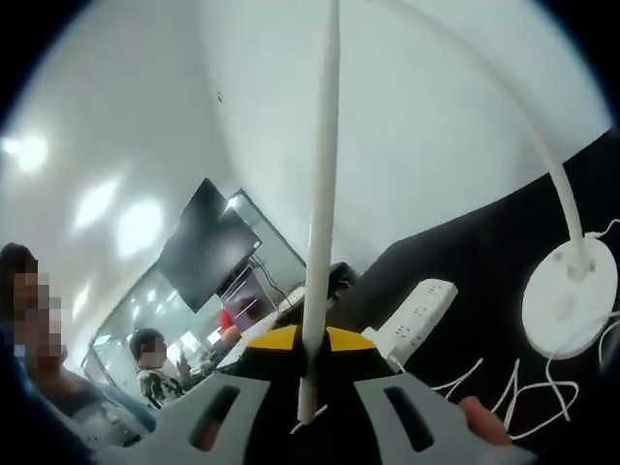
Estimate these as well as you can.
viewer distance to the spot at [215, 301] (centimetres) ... 239.1
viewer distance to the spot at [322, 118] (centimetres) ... 9.4
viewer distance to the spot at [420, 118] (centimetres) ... 42.2
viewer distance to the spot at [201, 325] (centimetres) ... 232.7
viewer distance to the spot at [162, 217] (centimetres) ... 192.0
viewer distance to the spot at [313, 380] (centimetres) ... 8.9
